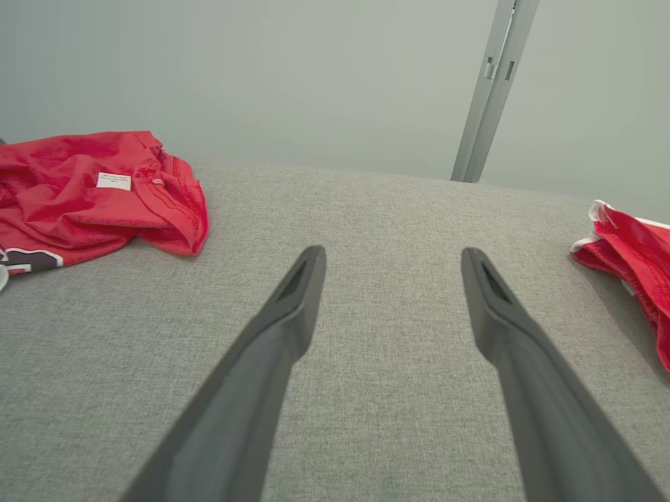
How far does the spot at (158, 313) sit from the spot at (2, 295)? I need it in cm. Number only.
10
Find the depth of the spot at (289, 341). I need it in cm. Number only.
8
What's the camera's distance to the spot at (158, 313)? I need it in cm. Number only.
23
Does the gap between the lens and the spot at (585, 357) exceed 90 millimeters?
Yes.
